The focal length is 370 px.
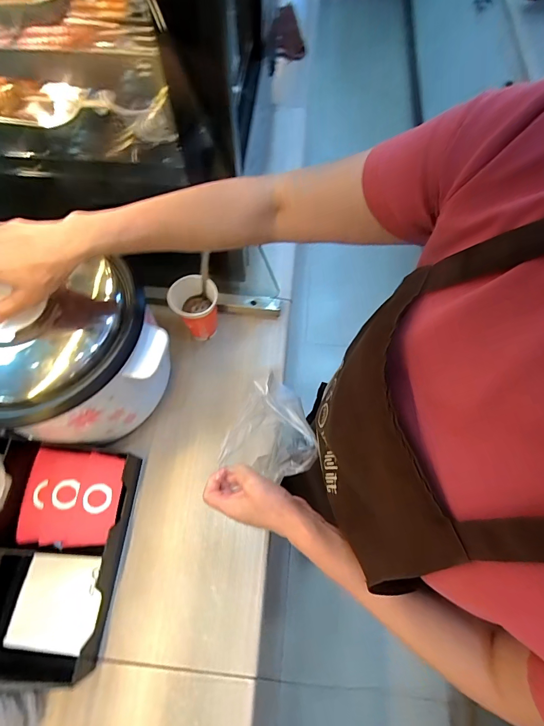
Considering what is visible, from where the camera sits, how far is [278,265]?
27.69 inches

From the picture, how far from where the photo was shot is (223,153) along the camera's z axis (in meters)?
0.649

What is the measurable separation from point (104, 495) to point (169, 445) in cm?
11.9

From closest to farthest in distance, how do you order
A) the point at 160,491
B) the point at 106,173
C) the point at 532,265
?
the point at 532,265 → the point at 106,173 → the point at 160,491

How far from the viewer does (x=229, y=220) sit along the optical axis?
0.394m

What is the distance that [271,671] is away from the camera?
3.786 ft

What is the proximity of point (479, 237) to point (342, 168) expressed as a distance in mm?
164

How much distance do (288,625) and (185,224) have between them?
1310 mm

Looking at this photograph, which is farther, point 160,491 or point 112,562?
point 160,491

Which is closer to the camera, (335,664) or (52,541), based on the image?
(52,541)

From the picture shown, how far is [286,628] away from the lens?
120.1 cm

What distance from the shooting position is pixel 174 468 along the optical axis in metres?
0.599

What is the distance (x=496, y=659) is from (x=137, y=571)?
0.448m

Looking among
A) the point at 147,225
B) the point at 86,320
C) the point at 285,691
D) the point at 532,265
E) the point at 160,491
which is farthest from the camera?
the point at 285,691

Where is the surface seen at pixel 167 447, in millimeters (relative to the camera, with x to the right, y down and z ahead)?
(-174, 140, 608)

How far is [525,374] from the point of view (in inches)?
7.71

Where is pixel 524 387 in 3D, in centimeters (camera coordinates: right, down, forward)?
(13.4, 1.3, 19.5)

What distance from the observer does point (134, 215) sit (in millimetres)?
372

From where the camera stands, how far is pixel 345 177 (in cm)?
35.1

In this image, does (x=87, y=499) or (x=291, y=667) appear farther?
(x=291, y=667)

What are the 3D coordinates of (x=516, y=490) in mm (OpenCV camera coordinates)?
(128, 67, 192)

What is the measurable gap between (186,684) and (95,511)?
25.9 cm

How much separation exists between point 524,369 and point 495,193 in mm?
113
